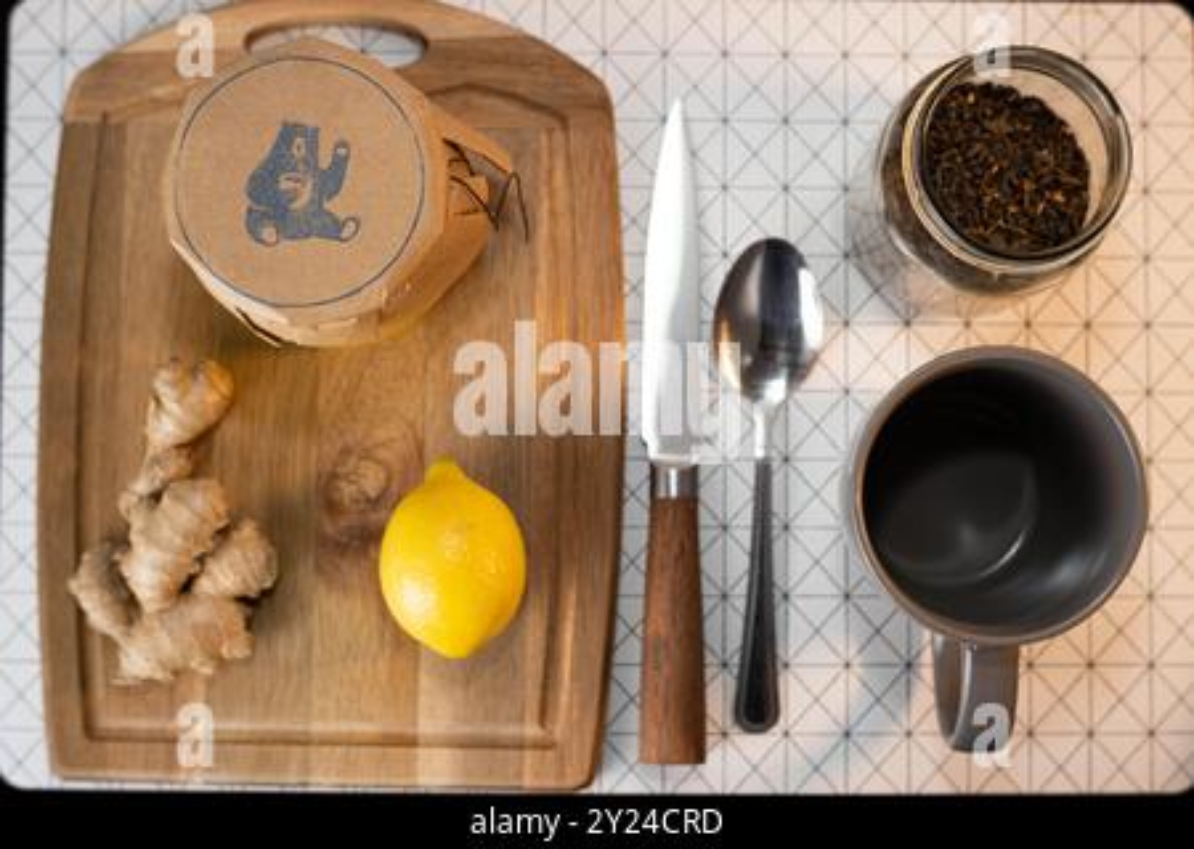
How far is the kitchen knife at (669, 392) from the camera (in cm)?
57.6
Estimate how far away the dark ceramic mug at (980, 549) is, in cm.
54.2
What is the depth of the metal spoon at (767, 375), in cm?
59.6
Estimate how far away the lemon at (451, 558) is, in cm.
53.0
